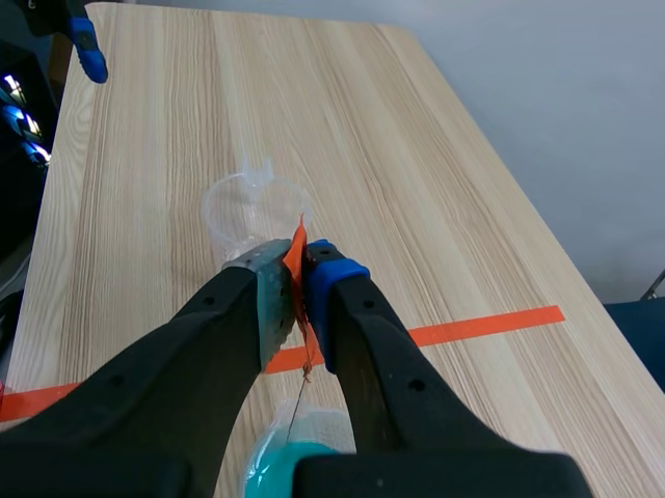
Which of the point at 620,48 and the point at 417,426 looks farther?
the point at 620,48

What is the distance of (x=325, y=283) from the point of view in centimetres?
10.2

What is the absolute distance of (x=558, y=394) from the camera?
0.403m

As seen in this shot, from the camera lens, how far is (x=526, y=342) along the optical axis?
0.432 metres

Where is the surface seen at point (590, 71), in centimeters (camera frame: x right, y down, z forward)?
(47.0, -32.9, 74.9)

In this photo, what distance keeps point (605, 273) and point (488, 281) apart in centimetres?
79.5

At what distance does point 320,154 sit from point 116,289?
29.9 centimetres

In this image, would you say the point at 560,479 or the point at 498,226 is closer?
the point at 560,479

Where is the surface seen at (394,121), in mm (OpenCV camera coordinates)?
(85, -192, 624)

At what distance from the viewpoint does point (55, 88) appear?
3.335 feet

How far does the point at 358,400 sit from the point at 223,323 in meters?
0.032

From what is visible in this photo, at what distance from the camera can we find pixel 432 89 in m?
0.705

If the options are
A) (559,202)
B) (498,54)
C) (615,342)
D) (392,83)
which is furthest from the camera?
(559,202)

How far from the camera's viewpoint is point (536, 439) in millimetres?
370

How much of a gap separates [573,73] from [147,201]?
30.68 inches

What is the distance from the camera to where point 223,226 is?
1.438 ft

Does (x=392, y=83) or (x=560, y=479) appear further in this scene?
(x=392, y=83)

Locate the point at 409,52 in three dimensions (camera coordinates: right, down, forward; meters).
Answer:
(0.136, -0.372, 0.773)

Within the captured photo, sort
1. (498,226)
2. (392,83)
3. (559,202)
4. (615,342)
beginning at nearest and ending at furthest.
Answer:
(615,342)
(498,226)
(392,83)
(559,202)

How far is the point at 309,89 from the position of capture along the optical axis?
2.074 feet

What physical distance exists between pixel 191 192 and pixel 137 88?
21.3 centimetres

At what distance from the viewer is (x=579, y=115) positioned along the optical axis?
0.810 metres

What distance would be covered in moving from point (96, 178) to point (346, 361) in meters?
0.457
